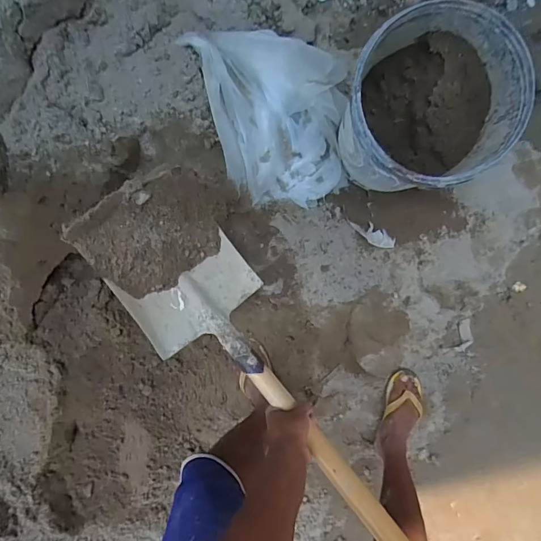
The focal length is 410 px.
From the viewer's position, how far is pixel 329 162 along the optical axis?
104.7 centimetres

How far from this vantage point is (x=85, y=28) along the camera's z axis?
3.013ft

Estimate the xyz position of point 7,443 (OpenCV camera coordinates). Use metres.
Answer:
(-0.668, 0.439, 1.048)

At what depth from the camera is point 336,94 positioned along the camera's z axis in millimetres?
1006

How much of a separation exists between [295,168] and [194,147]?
0.818ft

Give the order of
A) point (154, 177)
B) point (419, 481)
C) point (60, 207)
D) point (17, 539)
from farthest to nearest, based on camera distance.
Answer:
1. point (419, 481)
2. point (17, 539)
3. point (60, 207)
4. point (154, 177)

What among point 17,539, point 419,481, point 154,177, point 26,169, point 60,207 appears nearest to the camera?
point 154,177

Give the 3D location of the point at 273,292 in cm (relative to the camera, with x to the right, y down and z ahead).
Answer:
(0.6, 5.5, 103.4)

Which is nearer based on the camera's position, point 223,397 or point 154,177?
point 154,177

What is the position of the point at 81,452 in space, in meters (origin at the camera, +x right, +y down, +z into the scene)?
(-0.507, 0.490, 1.112)

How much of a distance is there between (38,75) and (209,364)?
2.621ft

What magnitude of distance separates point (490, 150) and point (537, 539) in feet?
3.393

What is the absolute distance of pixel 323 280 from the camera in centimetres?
104.8

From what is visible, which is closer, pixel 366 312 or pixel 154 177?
pixel 154 177

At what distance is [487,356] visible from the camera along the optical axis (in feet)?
3.675

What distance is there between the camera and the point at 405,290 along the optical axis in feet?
3.597

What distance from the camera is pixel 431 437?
114.6 cm

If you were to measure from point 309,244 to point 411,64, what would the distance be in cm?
44.6

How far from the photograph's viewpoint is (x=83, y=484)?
3.662 feet

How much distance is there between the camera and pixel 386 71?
2.845ft

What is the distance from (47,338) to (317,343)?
686mm

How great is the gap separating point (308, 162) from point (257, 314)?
1.333ft

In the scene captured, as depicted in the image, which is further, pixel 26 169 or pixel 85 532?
pixel 85 532
